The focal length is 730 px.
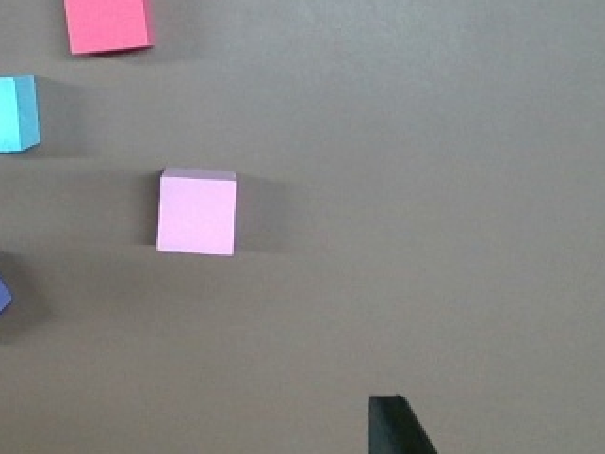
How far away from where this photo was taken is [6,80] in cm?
53.5

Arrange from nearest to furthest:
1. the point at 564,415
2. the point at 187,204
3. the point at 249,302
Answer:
the point at 187,204, the point at 249,302, the point at 564,415

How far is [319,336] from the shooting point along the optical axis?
2.174 ft

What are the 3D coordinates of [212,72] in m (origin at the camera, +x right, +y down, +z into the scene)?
(-0.077, -0.131, 0.605)

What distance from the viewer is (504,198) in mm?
651

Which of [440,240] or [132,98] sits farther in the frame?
[440,240]

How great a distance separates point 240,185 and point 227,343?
0.142 meters

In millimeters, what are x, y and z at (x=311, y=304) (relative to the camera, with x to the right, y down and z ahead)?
(6, 66, 656)

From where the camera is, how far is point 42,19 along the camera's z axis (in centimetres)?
58.3

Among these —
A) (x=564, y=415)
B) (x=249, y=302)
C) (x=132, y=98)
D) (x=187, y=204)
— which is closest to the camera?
(x=187, y=204)

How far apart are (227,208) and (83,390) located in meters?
0.229

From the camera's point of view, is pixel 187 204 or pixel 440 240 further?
pixel 440 240

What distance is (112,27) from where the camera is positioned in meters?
0.535

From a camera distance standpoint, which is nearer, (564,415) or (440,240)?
(440,240)

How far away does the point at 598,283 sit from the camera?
0.675 meters

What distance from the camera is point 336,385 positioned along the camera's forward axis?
0.674 m

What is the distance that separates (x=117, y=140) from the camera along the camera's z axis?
611 mm

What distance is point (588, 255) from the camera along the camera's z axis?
66.9 centimetres

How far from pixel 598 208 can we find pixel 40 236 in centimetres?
48.2

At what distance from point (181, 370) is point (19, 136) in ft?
0.831

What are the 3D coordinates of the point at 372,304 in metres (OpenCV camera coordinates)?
(0.058, 0.066, 0.661)

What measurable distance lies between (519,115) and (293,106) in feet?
0.625

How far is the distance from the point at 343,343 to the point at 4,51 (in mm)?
390
